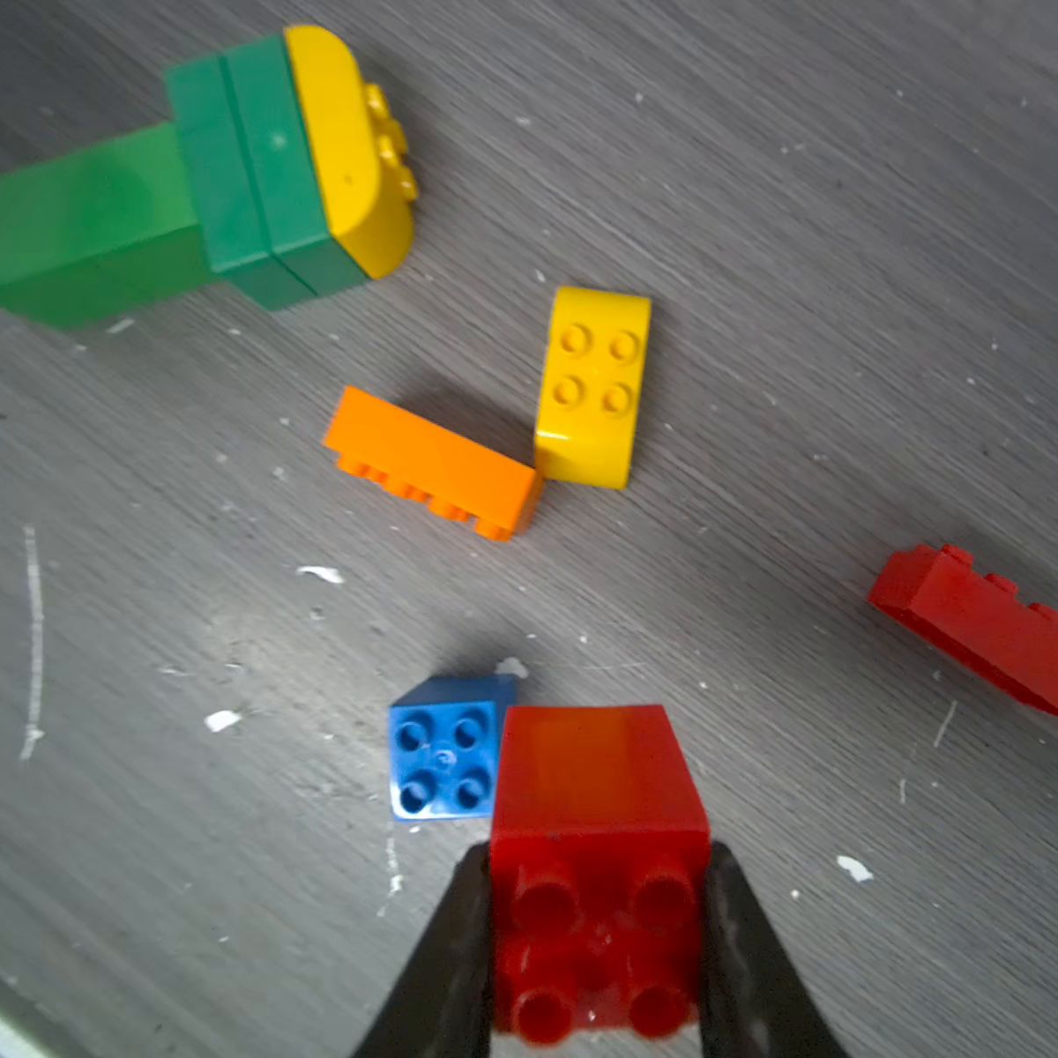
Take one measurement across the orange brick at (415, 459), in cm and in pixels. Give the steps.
True size ≈ 6.5 cm
Edges: (333, 422), (531, 513)
Size in pixels = sqrt((531 - 333)^2 + (513 - 422)^2) = 218 px
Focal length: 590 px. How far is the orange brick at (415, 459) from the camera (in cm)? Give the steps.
Depth = focal length * true size / size in pixels = 590 * 6.5 / 218 = 17.6 cm
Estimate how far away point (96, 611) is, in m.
0.211
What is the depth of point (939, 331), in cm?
20.7
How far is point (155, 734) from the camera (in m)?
0.210
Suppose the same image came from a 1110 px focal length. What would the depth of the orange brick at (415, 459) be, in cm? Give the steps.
Depth = focal length * true size / size in pixels = 1110 * 6.5 / 218 = 33.1 cm
